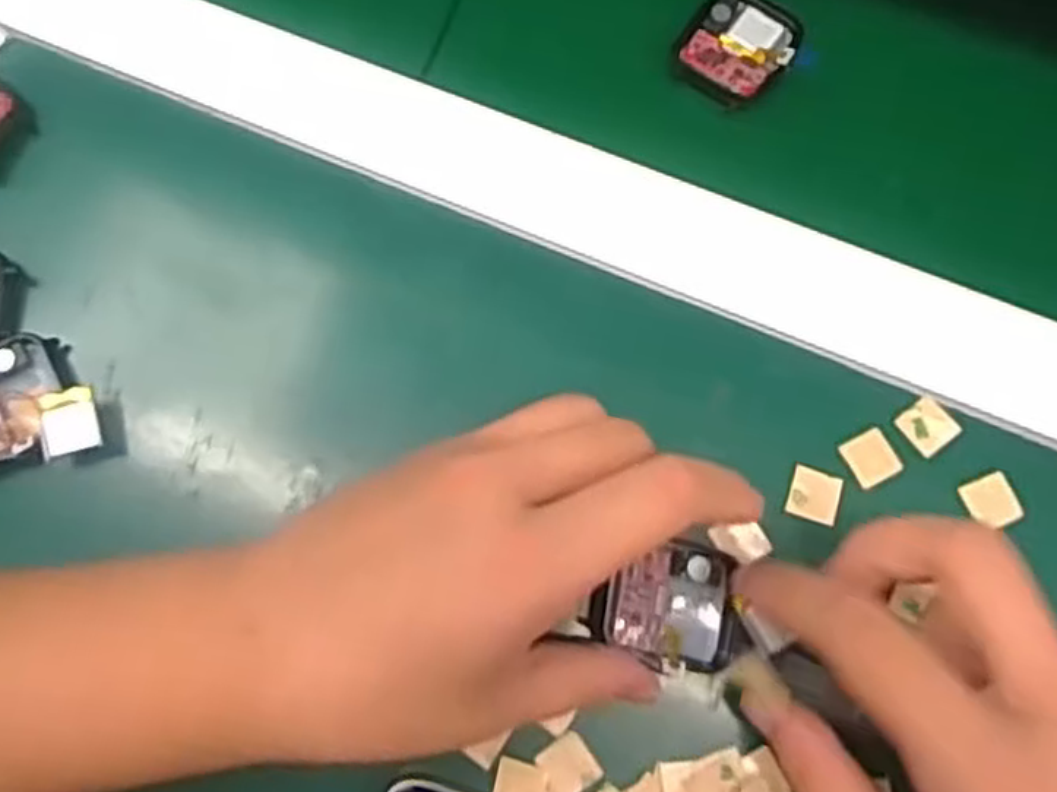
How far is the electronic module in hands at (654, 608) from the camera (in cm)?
30.4
